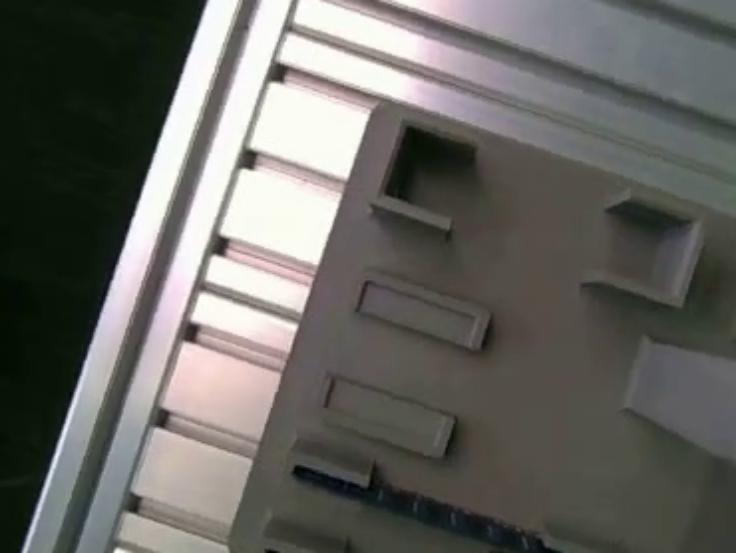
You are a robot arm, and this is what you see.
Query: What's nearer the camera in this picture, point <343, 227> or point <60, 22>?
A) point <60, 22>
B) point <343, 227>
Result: B
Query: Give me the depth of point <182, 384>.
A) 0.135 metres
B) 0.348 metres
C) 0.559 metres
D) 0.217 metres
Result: B
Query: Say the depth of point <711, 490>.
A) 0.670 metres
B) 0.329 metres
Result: B
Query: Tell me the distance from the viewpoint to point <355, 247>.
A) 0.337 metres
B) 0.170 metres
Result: A
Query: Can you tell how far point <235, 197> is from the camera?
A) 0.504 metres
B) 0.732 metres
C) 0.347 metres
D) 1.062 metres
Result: C
